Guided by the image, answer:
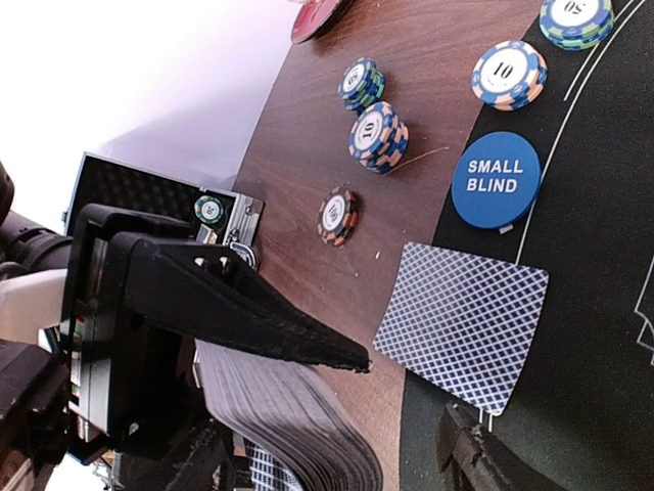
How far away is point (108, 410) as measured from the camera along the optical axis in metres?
0.088

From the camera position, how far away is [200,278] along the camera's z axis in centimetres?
9.1

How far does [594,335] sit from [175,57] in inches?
23.69

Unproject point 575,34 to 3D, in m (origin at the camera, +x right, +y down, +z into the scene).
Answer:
(0.112, -0.096, 0.112)

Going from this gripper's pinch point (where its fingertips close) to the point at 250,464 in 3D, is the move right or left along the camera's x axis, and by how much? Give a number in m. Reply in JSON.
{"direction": "left", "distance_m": 0.028}

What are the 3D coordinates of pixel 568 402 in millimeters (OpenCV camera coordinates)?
(88, 59, 98)

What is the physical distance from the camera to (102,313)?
88 millimetres

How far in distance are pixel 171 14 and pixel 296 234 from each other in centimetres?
44.6

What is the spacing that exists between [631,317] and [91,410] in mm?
188

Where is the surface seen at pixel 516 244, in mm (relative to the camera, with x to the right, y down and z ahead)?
(79, 1, 135)

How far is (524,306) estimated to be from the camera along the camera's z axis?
0.407 ft

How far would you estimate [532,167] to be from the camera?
0.431 ft

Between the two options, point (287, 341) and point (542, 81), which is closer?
point (287, 341)

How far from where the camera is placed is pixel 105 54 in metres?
0.405

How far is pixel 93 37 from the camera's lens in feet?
1.262

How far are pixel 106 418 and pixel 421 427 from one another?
137 mm

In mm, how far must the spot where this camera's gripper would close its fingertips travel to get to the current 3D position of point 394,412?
90

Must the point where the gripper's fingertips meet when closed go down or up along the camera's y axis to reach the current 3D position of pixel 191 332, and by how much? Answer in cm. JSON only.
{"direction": "up", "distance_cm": 2.9}

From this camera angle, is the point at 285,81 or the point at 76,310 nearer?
the point at 76,310

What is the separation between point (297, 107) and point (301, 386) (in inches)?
14.10

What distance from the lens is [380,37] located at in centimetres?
27.3

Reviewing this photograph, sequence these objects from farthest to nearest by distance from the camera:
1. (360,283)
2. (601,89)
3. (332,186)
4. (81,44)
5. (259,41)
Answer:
(259,41), (81,44), (332,186), (360,283), (601,89)

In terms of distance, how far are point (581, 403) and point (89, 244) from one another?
17.8 cm

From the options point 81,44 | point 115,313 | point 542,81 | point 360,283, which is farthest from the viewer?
point 81,44

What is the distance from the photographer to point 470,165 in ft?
0.527

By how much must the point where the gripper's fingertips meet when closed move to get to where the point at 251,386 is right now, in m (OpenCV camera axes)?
(-0.020, -0.022, -0.018)
